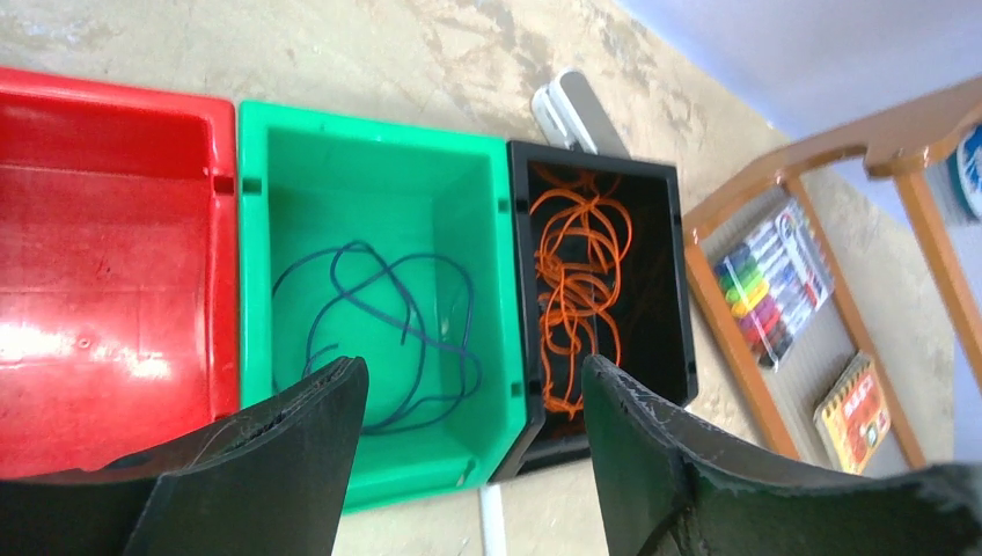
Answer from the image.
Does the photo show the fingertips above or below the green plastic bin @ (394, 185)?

below

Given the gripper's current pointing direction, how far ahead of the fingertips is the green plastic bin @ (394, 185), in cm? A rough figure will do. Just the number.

15

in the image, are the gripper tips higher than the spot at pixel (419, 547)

yes

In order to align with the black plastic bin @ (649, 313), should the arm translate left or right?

right

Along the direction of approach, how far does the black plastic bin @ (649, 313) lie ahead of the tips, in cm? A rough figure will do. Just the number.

12

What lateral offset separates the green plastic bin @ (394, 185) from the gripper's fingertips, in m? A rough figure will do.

left 0.05

